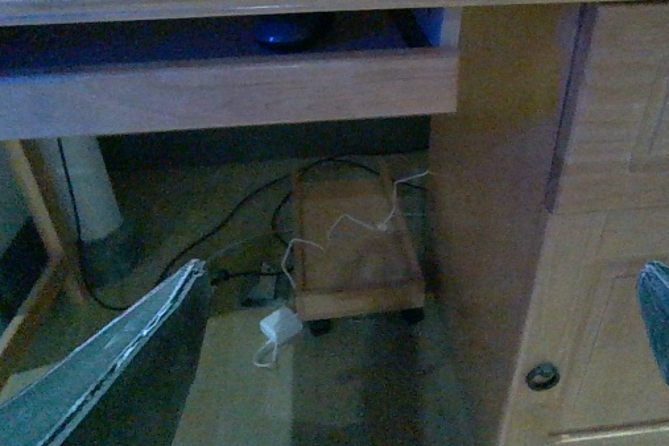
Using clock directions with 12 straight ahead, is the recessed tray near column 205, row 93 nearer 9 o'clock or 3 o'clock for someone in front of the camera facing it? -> 3 o'clock
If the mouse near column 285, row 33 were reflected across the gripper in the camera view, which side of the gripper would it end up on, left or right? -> right
